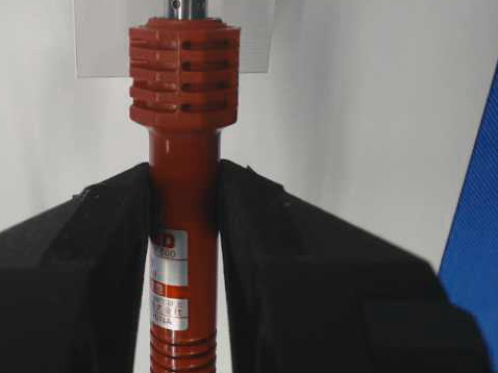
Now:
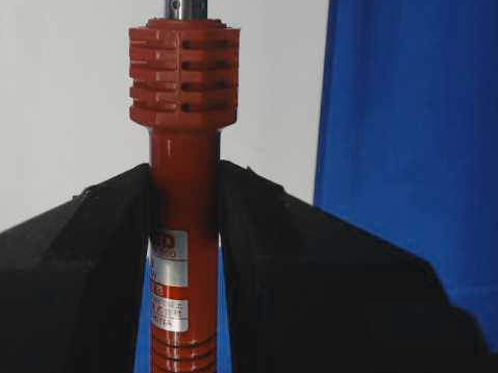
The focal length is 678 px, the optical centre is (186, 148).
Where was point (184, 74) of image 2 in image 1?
moved
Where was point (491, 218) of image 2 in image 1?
out of view
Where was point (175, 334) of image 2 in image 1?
moved
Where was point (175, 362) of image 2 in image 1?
moved
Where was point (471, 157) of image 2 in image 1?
out of view
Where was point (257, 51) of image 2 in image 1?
hidden
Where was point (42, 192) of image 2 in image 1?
out of view
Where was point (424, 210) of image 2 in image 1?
out of view
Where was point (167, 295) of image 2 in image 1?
moved
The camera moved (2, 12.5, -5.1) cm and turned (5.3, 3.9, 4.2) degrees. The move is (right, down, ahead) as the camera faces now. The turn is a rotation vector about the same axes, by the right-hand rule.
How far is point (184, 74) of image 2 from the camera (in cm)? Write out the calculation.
In image 1: it moved, so can't triangulate
Depth by eye ~ 14.3 cm
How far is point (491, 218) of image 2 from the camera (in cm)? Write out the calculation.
In image 1: out of view, so can't triangulate
Depth by eye ~ 41.7 cm
